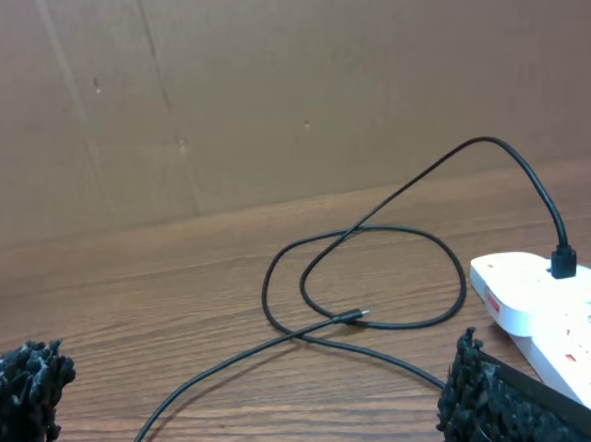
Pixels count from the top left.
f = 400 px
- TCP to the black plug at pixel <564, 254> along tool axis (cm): 17
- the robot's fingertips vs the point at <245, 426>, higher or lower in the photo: higher
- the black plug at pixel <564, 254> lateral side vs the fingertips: right
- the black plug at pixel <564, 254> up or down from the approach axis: down
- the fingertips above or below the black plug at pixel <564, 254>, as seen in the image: below
